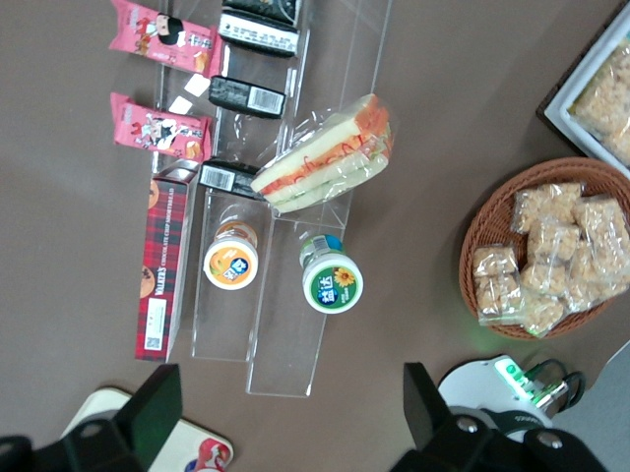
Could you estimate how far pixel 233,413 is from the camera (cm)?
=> That's 65.8 cm.
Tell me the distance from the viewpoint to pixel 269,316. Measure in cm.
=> It's 60.6 cm away.
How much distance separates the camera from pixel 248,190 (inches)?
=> I'd estimate 15.6 in.
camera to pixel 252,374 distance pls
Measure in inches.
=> Approximately 25.1 in.
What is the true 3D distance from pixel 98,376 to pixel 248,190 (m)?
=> roughly 0.446 m
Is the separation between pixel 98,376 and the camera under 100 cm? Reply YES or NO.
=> YES.
